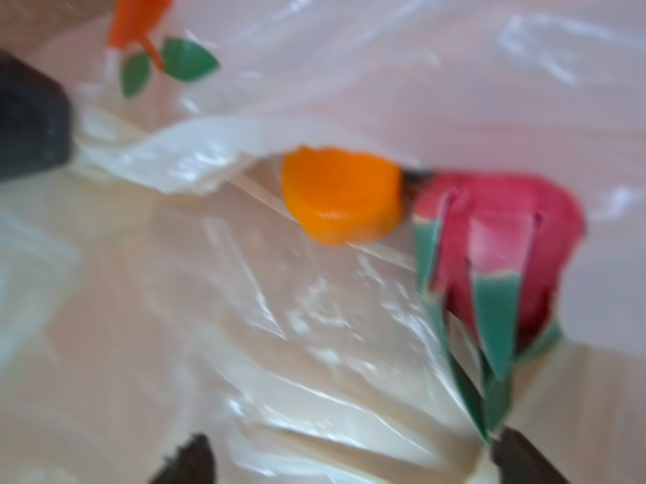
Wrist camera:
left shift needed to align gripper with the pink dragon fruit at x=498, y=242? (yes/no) No
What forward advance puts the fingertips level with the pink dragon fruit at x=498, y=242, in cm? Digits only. 6.9
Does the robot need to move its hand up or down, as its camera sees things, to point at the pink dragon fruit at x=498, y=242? up
